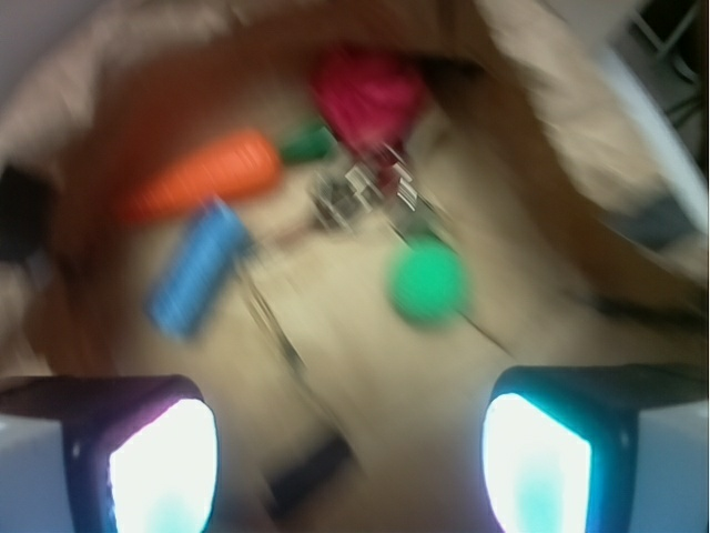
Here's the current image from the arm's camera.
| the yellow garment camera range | yellow garment not visible |
| pixel of the blue sponge | <198, 270> |
